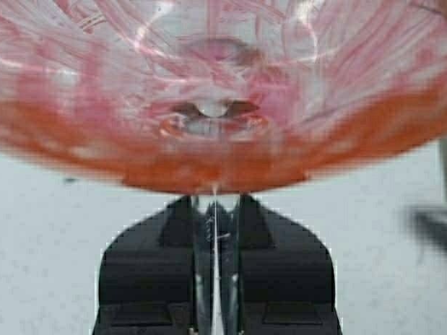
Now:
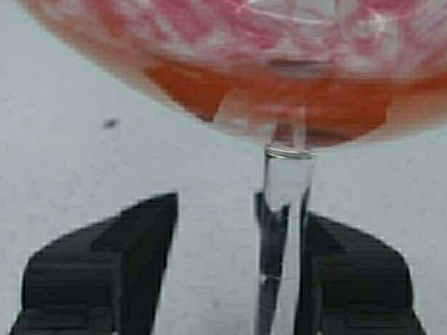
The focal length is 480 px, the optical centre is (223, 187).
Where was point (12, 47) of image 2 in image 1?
out of view
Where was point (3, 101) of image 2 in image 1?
out of view
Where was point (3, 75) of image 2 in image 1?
out of view
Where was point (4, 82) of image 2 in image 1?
out of view
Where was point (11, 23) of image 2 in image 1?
out of view
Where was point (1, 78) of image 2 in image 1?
out of view
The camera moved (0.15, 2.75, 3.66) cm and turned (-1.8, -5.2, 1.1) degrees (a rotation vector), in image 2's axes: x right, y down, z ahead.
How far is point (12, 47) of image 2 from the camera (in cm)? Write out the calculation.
In image 1: out of view, so can't triangulate
Estimated depth ≈ 40.2 cm
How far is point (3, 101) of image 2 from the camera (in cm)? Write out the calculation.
In image 1: out of view, so can't triangulate
Estimated depth ≈ 31.6 cm
